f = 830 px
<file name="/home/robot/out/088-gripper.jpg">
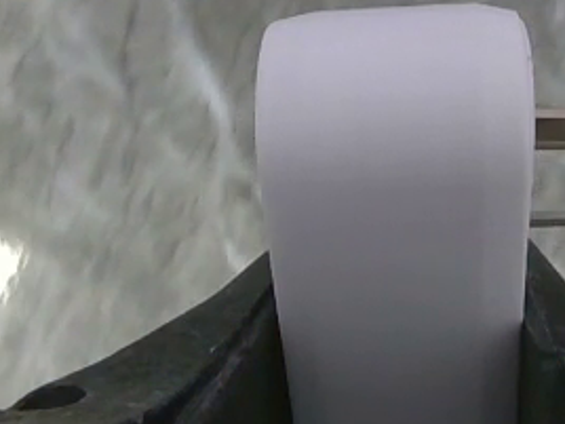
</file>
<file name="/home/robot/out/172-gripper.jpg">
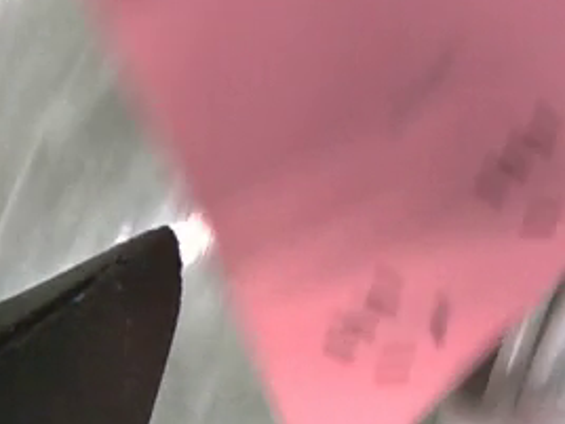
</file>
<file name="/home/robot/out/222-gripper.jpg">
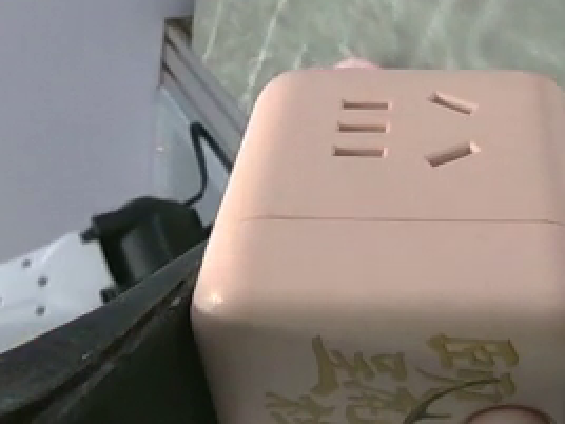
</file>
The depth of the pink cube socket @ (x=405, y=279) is 10.8 cm.
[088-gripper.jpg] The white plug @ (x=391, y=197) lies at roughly 9.8 cm from the camera.
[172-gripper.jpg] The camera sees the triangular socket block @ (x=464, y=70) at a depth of 12.6 cm.
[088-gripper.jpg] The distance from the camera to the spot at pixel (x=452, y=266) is 10.1 cm.
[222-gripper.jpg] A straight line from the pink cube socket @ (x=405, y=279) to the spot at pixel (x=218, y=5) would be 63.9 cm long.
